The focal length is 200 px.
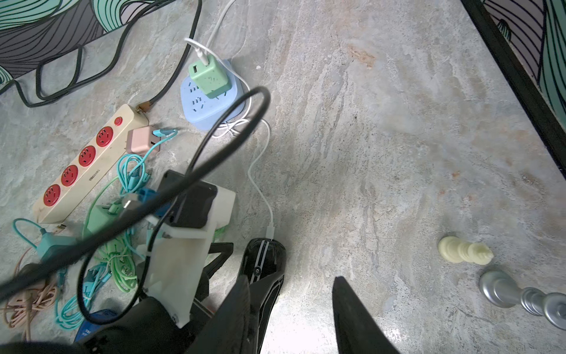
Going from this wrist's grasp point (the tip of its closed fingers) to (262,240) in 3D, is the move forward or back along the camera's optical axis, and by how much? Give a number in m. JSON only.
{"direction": "forward", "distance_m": 0.157}

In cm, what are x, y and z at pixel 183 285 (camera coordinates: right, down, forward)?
(-7.8, 7.7, 14.8)

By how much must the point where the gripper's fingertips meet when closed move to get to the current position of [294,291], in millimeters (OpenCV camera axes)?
(7, 89, 159)

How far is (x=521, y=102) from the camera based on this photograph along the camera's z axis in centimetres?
25.3

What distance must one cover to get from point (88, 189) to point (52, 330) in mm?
215

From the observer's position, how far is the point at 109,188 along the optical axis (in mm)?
365

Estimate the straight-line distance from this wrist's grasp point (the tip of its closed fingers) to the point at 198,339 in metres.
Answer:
0.04

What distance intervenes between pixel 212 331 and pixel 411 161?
0.28 meters

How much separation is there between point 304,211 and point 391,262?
0.12 metres

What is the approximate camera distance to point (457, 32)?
291mm

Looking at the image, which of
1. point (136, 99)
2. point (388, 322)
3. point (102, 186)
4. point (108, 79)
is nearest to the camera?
point (388, 322)

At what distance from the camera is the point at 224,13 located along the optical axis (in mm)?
407

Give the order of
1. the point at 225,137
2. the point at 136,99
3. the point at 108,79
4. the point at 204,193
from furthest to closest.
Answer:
the point at 108,79, the point at 136,99, the point at 225,137, the point at 204,193

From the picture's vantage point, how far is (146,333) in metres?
0.13

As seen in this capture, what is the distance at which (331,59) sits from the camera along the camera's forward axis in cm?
32.5

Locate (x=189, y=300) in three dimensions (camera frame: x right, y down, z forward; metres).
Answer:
(-0.071, 0.085, 0.144)

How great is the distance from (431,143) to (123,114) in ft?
1.66

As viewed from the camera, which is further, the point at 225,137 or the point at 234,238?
the point at 225,137

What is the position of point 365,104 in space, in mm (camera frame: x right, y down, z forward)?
(115, -97, 294)

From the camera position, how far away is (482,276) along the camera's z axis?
0.698 feet

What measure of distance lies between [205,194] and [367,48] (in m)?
0.32

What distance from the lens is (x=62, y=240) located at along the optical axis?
1.089ft

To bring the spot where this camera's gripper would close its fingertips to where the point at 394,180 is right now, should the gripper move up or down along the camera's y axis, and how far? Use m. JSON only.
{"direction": "up", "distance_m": 0.044}

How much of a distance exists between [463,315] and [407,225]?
9.8 centimetres

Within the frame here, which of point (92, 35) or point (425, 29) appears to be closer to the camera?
point (425, 29)

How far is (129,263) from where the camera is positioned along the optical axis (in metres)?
0.31
